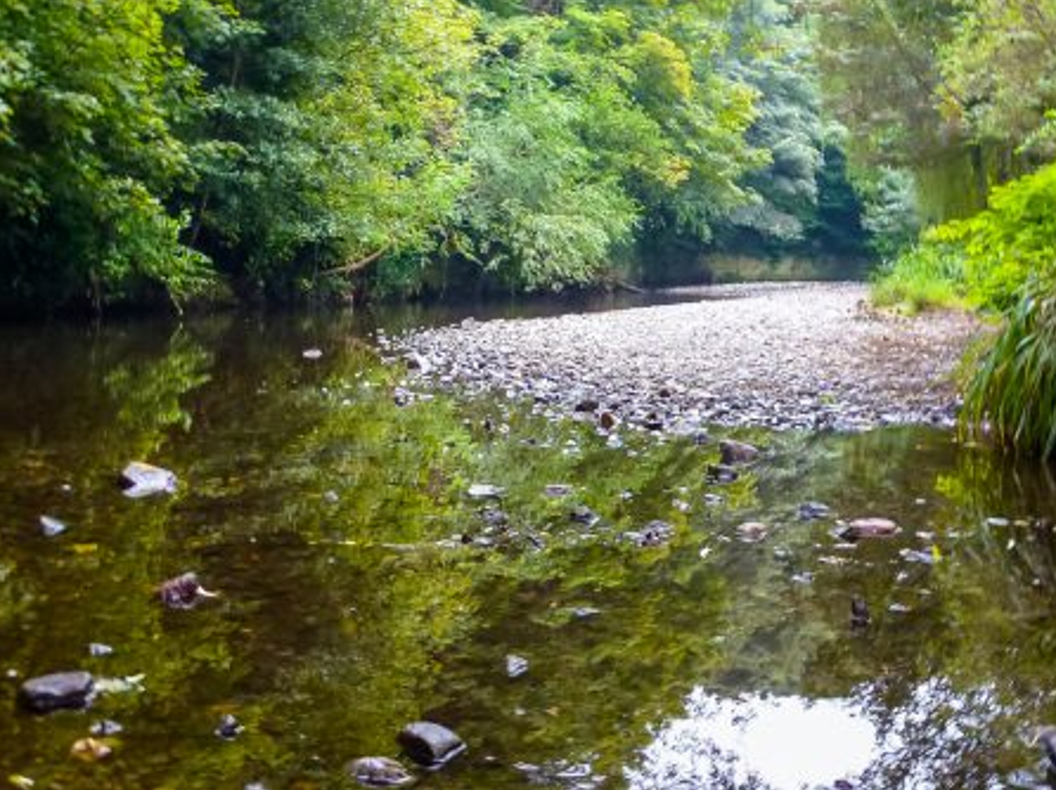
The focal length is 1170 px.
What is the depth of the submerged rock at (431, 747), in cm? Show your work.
Opposite edges: (398, 743), (464, 743)
Actual size ≈ 14.3 cm
Apparent size = 464 - 398 = 66 px
Distance from the camera = focal length · actual size / apparent size = 1170 · 14.3 / 66 = 253.5 cm
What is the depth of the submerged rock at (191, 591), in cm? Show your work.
Opposite edges: (157, 590), (217, 596)
Actual size ≈ 18.2 cm
Apparent size = √((217 - 157)² + (596 - 590)²) = 60 px
Distance from the camera = focal length · actual size / apparent size = 1170 · 18.2 / 60 = 354.9 cm
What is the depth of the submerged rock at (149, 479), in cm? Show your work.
Opposite edges: (119, 479), (178, 480)
Actual size ≈ 25.6 cm
Apparent size = √((178 - 119)² + (480 - 479)²) = 59 px
Distance from the camera = focal length · actual size / apparent size = 1170 · 25.6 / 59 = 507.7 cm
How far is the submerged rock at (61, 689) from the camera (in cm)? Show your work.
Opposite edges: (17, 697), (96, 687)
Actual size ≈ 18.4 cm
Apparent size = √((96 - 17)² + (697 - 687)²) = 80 px
Distance from the camera = focal length · actual size / apparent size = 1170 · 18.4 / 80 = 269.1 cm
